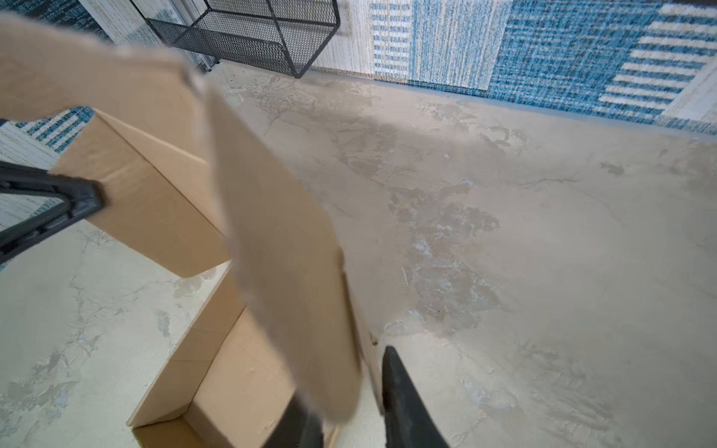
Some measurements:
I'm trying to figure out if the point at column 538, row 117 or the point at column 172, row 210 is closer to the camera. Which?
point at column 172, row 210
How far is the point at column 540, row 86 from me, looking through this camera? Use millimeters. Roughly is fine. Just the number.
366
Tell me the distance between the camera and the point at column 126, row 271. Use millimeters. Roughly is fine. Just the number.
347
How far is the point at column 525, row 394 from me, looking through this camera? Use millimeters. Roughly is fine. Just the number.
214
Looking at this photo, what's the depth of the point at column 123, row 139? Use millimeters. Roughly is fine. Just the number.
139
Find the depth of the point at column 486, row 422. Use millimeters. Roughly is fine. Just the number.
210
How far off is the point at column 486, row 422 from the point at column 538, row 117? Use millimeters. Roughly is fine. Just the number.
354
